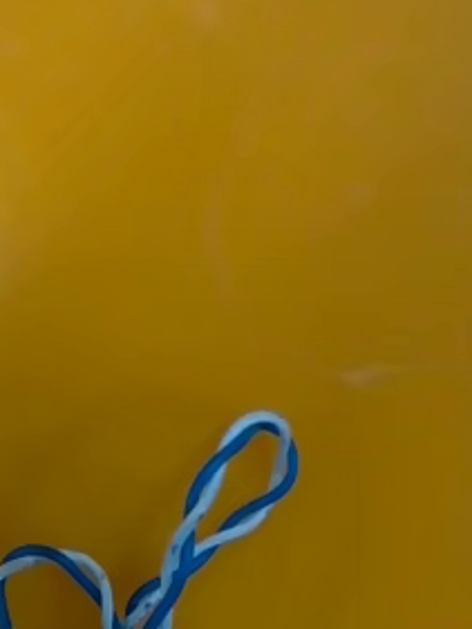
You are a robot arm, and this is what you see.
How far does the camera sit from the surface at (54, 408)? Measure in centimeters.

9.1

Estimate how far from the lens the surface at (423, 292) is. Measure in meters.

0.093

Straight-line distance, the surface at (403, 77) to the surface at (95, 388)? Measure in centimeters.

4.3

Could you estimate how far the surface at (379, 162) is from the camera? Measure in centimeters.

8.9

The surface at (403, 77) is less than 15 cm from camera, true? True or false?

true

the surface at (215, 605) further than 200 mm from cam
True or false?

false

